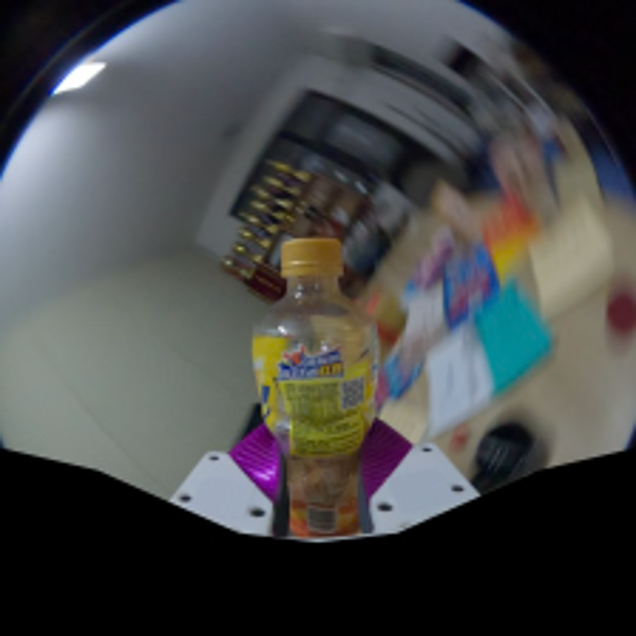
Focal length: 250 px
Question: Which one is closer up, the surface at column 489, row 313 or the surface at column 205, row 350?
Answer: Of the surface at column 489, row 313 and the surface at column 205, row 350, the lower depth value goes to the surface at column 489, row 313.

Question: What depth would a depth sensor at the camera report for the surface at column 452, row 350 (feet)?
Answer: Relative to the camera, the surface at column 452, row 350 sits at a depth of 1.5 feet.

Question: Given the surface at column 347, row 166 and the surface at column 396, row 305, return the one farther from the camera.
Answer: Of the surface at column 347, row 166 and the surface at column 396, row 305, the more distant from the viewpoint is the surface at column 347, row 166.

